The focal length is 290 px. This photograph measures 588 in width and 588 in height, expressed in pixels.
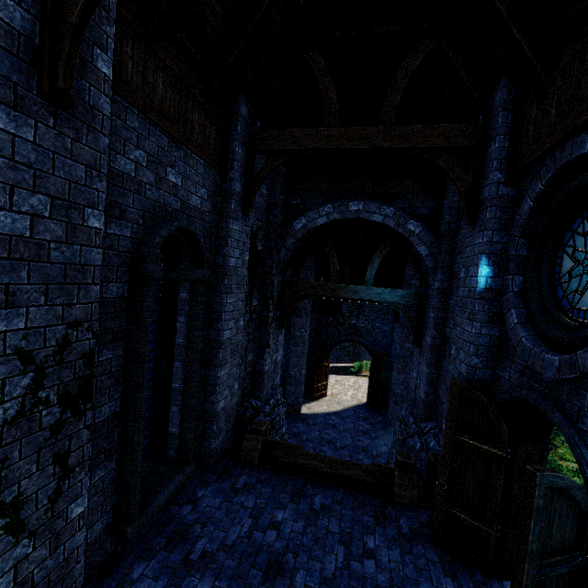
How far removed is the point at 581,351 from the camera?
279cm

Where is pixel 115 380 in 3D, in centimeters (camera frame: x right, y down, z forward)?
(-227, 110, 373)

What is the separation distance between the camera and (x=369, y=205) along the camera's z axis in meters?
8.12

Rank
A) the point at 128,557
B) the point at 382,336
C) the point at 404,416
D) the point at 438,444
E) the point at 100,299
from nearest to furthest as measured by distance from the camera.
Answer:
the point at 100,299 → the point at 128,557 → the point at 438,444 → the point at 404,416 → the point at 382,336

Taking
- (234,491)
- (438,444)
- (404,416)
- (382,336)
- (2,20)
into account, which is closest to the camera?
(2,20)

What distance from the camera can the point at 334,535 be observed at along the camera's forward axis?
4699 mm

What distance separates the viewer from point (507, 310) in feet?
14.0

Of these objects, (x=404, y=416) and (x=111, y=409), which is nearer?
(x=111, y=409)

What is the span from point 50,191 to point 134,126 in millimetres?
1644

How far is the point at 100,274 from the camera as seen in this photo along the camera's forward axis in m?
3.37

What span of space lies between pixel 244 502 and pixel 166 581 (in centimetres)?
162

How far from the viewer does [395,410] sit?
14016mm

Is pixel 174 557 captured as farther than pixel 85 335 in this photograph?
Yes

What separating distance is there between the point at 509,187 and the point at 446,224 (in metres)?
2.93

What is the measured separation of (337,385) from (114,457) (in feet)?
58.5

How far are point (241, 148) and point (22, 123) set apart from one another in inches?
159

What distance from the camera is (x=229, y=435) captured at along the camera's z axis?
670 cm

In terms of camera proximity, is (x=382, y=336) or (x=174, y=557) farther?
(x=382, y=336)

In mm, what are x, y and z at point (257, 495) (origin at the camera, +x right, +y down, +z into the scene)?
(-665, 3698, 5391)

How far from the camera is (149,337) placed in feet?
12.6

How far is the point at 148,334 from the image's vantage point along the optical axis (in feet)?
12.6

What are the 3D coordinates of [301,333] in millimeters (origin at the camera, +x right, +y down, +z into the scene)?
(399, 1993, 15008)

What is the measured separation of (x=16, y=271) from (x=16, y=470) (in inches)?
65.4
